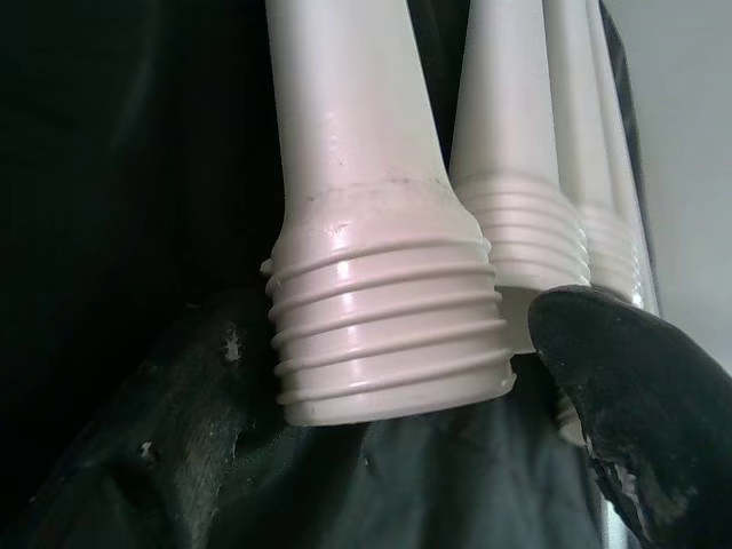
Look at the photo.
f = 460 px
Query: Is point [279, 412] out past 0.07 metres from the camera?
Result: Yes
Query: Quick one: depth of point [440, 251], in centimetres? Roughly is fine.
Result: 9 centimetres
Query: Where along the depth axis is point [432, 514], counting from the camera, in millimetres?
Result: 134 millimetres
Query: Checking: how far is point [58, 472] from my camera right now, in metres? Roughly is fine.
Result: 0.06 metres
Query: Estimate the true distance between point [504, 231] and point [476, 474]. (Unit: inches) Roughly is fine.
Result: 3 inches
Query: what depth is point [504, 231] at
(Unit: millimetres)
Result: 120 millimetres
